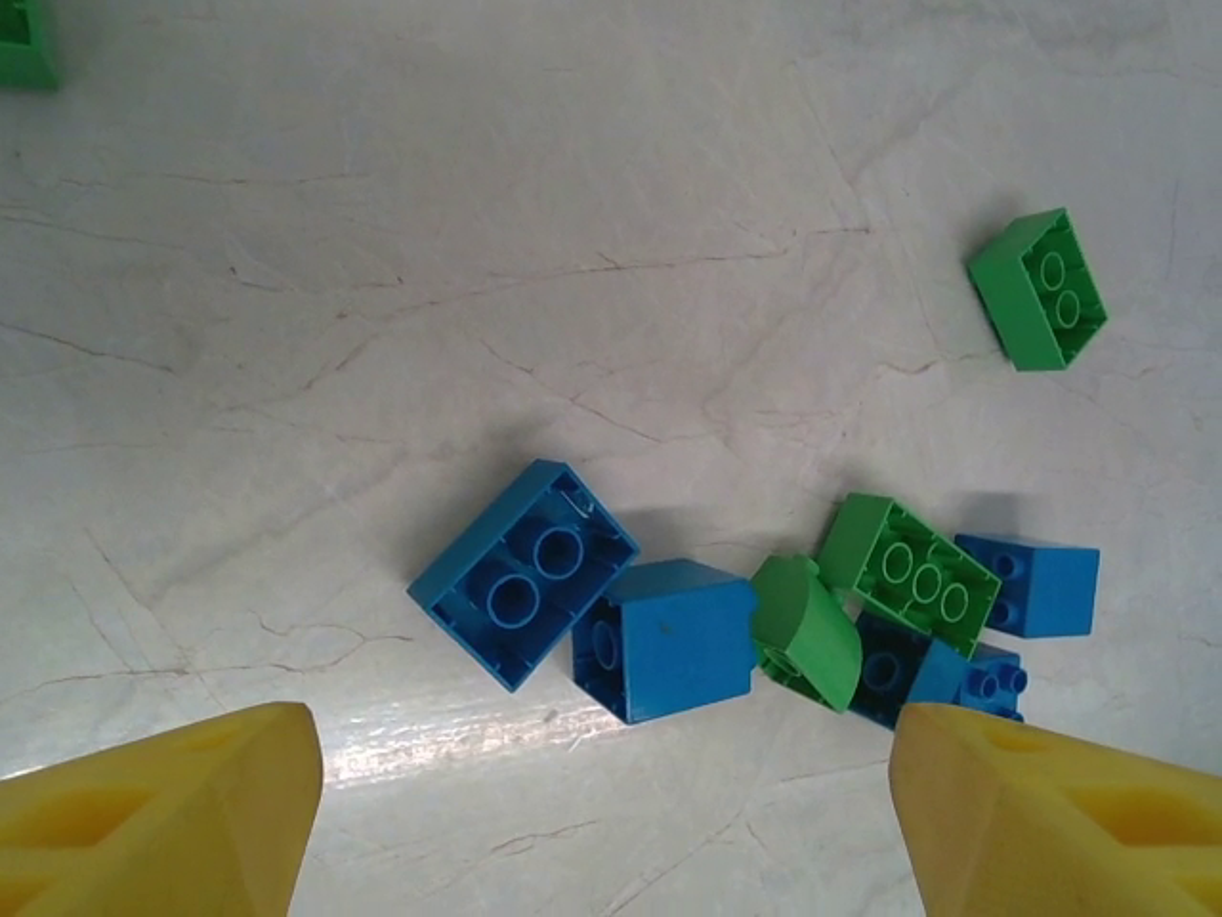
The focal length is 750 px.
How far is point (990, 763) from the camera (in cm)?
7.2
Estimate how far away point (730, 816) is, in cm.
24.1
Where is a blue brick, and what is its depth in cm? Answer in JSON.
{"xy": [527, 568], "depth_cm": 18.8}
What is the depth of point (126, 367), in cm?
16.0
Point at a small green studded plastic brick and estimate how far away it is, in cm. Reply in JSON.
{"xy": [1033, 281], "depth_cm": 26.1}
